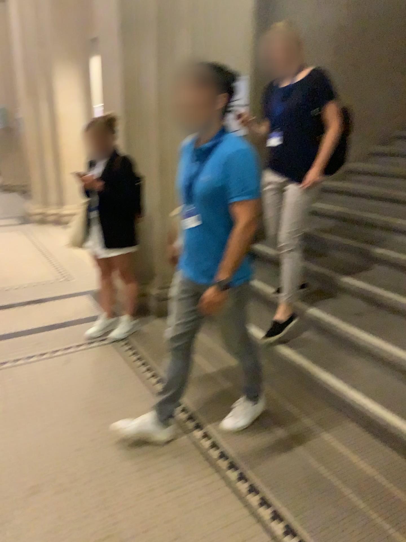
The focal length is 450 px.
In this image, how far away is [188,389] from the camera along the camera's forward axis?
8.27 feet

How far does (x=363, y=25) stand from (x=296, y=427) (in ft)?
12.1

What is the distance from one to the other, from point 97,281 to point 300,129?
8.05 feet

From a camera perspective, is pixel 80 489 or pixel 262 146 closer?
pixel 80 489

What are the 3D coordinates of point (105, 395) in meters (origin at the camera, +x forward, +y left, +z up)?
(2.53, 0.54, -0.74)

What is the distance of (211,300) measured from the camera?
2.03 metres

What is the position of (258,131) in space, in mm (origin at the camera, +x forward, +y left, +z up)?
(2703, -337, 805)

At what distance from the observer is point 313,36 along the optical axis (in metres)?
4.07

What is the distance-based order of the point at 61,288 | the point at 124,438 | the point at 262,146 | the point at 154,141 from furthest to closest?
the point at 61,288 > the point at 154,141 > the point at 262,146 > the point at 124,438

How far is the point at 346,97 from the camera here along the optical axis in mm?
4383

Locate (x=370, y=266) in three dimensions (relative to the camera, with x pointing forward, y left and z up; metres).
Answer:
(3.13, -1.17, -0.01)

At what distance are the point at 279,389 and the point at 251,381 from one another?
0.86ft

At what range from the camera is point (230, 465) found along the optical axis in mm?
1997

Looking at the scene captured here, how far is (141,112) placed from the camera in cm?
336

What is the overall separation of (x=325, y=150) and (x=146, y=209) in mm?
1337

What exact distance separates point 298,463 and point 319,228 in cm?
217

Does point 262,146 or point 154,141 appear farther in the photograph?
point 154,141

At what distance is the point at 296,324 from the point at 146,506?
150 cm

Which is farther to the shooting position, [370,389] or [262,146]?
[262,146]

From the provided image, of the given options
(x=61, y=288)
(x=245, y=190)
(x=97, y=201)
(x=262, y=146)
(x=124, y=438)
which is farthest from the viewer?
(x=61, y=288)

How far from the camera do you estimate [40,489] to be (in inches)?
74.2

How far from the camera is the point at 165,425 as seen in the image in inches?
86.9

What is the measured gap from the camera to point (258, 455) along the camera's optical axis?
2.08 meters
